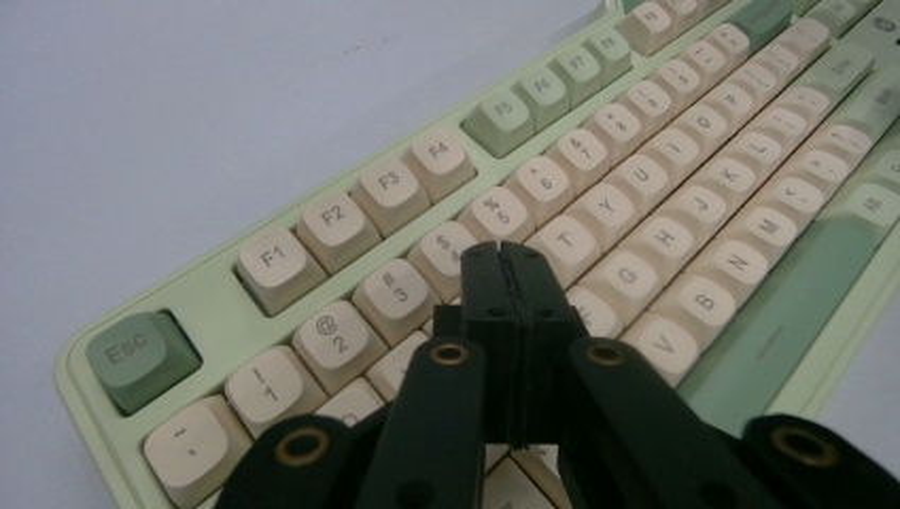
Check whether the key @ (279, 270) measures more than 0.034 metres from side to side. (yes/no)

No

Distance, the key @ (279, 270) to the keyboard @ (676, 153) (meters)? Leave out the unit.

0.130

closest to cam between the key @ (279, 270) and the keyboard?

key

